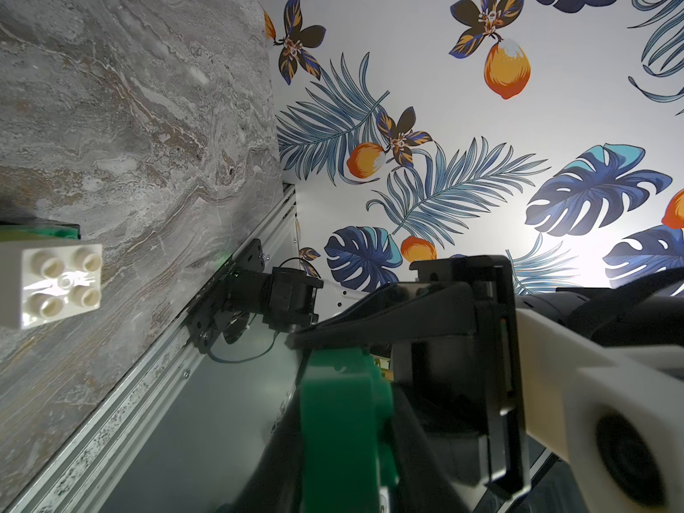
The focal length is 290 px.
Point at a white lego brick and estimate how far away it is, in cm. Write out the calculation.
Pixel: (41, 275)
Edge pixels: (43, 240), (43, 324)
Span in the image = 324 - 240 = 84 px
Real span ~ 3.5 cm
Distance = focal length * real span / span in the image = 290 * 3.5 / 84 = 12.1 cm
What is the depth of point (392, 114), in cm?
58.5
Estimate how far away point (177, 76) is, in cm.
32.0
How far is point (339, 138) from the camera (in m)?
0.629
